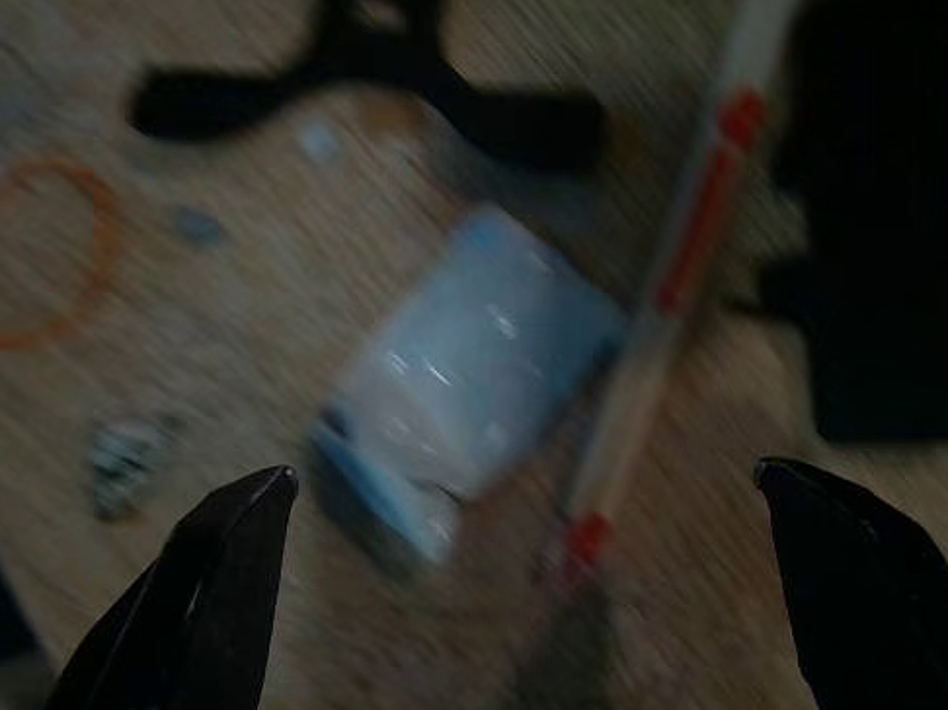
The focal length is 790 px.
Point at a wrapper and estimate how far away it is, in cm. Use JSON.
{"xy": [473, 373], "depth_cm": 15.5}
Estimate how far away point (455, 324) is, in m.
0.157
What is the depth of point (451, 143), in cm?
16.7
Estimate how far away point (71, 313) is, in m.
0.176
